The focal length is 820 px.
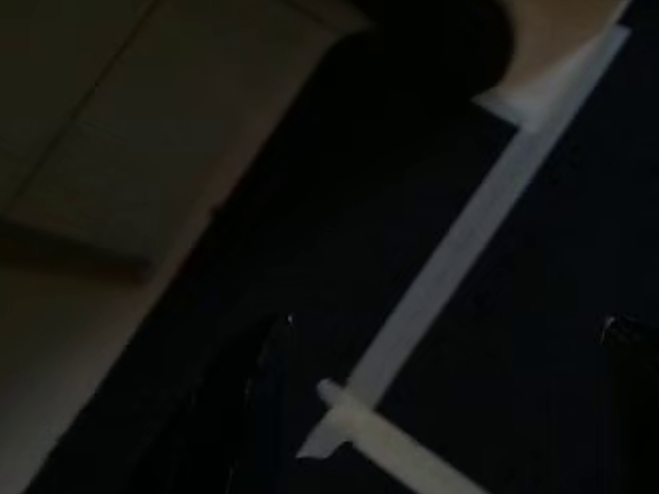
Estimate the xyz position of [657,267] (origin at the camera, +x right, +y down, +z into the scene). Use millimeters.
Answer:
(232, 14, 569)

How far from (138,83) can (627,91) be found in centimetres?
38.9

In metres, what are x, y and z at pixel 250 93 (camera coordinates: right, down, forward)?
(-0.062, -0.123, 0.660)

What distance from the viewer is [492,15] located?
24.26 inches

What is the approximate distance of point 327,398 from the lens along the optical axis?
600 mm

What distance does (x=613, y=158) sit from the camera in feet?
1.93

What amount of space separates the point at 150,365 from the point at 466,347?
237 millimetres

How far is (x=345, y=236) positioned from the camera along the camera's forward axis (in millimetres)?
620

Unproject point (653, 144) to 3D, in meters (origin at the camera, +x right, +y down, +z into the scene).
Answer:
(0.237, -0.075, 0.584)

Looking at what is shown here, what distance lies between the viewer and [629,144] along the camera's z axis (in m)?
0.59

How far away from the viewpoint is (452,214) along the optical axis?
60.6cm

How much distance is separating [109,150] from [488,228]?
0.31 metres

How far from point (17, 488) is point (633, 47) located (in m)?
0.57

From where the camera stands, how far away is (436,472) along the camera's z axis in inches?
22.64

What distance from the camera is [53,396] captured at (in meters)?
0.65

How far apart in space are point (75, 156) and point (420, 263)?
0.30 meters

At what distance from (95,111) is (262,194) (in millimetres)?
165

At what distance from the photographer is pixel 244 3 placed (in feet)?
2.22
